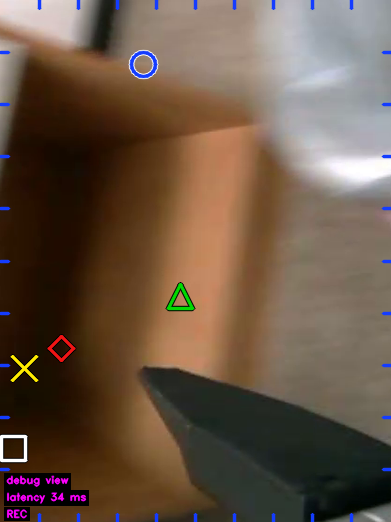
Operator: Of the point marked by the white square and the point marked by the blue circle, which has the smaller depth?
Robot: the point marked by the white square
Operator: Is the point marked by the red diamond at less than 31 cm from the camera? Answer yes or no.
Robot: no
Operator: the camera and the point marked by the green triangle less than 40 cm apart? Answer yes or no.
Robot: no
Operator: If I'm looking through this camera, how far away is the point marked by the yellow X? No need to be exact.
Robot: about 63 cm
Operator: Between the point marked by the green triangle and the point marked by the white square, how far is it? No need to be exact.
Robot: about 21 cm
